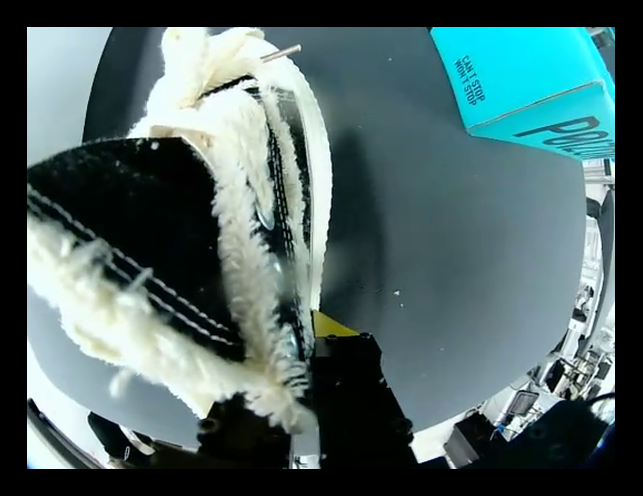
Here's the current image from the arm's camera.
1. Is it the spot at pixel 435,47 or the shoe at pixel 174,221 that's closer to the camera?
the shoe at pixel 174,221
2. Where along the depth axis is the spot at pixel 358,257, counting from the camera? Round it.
about 0.18 m
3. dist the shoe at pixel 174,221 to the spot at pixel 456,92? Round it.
about 0.25 m
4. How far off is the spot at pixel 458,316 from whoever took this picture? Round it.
about 0.20 m
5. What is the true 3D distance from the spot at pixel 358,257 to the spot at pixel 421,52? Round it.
about 0.21 m
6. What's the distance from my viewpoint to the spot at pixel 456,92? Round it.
about 0.16 m
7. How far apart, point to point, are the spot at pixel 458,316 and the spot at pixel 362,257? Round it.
about 0.13 m
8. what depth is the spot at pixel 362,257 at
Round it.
about 0.18 m
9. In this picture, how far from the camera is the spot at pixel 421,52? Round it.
about 0.15 m
